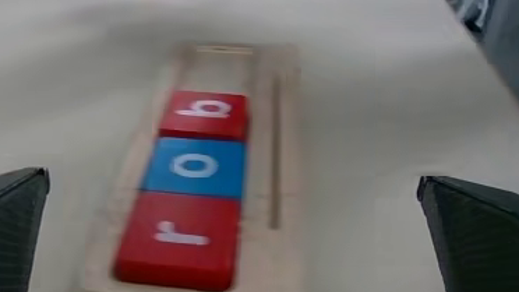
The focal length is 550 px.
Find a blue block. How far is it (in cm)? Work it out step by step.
Location: (186, 166)
Opposite edges: (150, 162), (243, 171)
Size in the image = sqrt((243 - 150)**2 + (171 - 162)**2) = 93 px
Real size ~ 3.0 cm
Distance = focal length * real size / size in the image = 550 * 3.0 / 93 = 17.7 cm
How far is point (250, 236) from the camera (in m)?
0.15
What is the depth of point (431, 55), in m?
0.28
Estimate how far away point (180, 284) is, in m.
0.14
